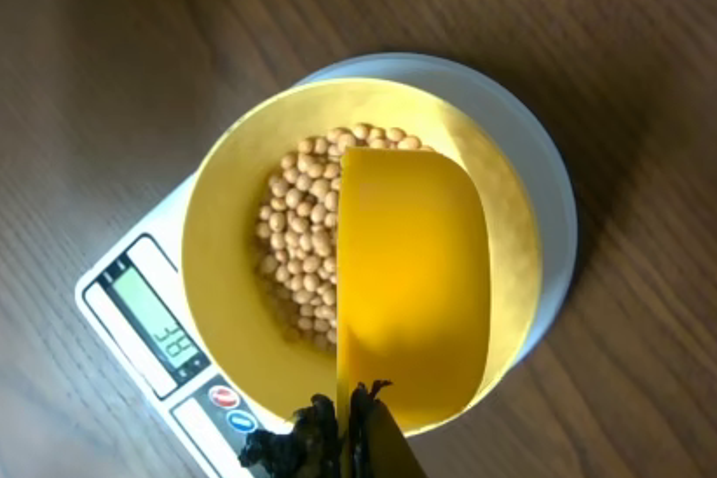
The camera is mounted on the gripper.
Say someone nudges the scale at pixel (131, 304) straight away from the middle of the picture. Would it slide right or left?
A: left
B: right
A

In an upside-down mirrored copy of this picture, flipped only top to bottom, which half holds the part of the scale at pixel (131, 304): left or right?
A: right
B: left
B

